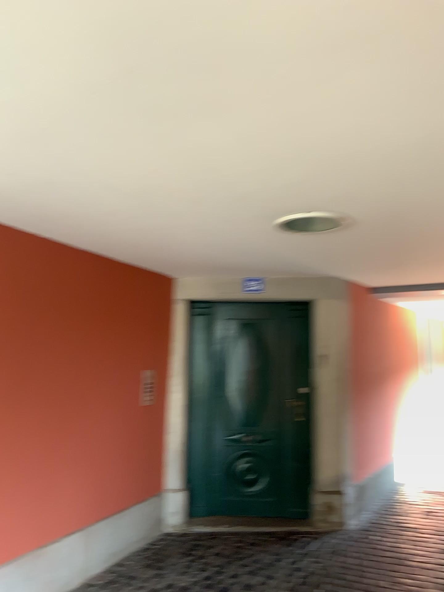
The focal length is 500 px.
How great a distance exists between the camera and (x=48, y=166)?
184 cm

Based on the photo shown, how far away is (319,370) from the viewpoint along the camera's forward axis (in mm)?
4160

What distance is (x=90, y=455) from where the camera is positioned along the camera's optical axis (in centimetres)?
323

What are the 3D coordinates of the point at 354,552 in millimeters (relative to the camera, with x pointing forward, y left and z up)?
(3500, -925, -1825)

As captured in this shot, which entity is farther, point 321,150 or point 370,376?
point 370,376

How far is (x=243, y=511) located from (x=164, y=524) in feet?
2.30

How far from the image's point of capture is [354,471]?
14.0ft

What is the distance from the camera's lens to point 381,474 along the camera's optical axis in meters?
4.73

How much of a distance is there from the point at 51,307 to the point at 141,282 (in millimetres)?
954

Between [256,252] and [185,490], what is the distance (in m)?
2.15

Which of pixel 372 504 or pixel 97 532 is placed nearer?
pixel 97 532

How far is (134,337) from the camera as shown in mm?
3734

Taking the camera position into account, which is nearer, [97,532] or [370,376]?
[97,532]

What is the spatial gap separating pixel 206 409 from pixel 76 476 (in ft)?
4.80

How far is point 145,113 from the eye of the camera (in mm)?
1446

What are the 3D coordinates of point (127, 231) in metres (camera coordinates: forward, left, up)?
(2.75, 0.53, 0.35)

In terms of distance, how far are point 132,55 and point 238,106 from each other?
14.0 inches

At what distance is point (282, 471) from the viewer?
4.25m

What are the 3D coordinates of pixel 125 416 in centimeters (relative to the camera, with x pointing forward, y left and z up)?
(360, 71, -89)

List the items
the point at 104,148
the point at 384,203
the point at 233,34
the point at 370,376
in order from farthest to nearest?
the point at 370,376, the point at 384,203, the point at 104,148, the point at 233,34

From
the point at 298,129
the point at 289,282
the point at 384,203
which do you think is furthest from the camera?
the point at 289,282

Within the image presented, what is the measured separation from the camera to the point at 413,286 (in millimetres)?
4770

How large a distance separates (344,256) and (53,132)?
7.60 feet
